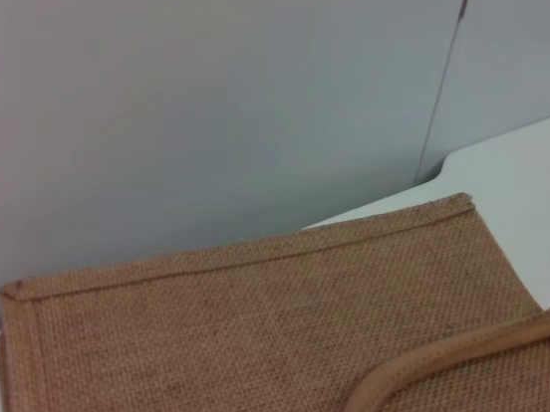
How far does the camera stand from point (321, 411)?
0.248 meters

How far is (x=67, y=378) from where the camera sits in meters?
0.243

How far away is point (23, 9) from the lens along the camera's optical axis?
241 mm

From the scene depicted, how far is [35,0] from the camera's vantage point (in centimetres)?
24.2

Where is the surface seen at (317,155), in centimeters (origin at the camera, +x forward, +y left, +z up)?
(37.6, -2.6, 3.1)

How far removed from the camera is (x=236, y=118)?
32.7cm

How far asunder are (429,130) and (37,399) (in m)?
0.304

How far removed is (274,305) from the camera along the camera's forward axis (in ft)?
0.912

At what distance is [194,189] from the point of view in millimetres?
341

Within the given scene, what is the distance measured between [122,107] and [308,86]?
0.107 m

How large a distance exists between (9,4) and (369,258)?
193mm

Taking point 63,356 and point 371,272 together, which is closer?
point 63,356

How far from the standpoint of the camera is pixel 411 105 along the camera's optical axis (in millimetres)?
398

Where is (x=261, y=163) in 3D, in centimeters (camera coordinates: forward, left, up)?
(35.5, 0.8, 2.5)

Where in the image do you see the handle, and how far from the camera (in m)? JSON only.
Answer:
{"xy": [451, 357], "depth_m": 0.260}

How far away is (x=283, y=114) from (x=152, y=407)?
17.4 centimetres

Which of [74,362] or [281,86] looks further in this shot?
[281,86]

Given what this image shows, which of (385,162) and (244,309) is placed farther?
(385,162)
